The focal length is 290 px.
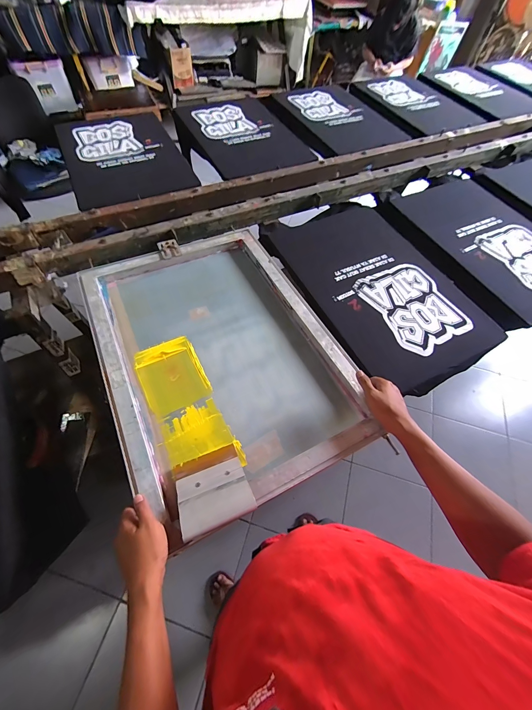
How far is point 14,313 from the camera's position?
742mm

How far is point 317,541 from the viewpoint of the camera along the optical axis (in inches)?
14.86

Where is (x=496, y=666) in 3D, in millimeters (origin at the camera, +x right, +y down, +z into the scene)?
(140, 189, 176)

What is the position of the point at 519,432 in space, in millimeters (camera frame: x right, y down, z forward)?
(1332, 406, 1526)

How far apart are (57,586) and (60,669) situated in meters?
0.260

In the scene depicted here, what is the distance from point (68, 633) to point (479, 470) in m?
1.973

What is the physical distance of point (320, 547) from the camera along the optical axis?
35.9 centimetres

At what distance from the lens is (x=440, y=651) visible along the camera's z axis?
19.3 cm

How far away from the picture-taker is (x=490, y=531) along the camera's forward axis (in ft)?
1.247

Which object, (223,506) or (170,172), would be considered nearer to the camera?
(223,506)

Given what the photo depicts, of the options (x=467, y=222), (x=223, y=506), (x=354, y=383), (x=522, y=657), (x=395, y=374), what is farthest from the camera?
(x=467, y=222)

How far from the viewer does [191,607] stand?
110.7cm

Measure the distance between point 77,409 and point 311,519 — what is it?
1.123m

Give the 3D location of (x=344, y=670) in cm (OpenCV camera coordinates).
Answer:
(5.6, 22.3, 20.6)

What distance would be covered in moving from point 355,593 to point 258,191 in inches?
41.34

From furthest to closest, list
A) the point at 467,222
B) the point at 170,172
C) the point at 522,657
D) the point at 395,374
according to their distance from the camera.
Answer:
the point at 170,172
the point at 467,222
the point at 395,374
the point at 522,657

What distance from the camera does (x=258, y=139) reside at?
118.5 cm

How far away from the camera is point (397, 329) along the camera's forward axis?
2.397 feet

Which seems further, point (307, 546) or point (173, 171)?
point (173, 171)

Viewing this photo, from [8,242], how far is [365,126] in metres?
1.418

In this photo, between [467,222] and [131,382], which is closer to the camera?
[131,382]

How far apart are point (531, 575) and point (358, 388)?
33.8 centimetres

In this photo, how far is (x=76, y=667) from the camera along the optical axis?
1.065 meters
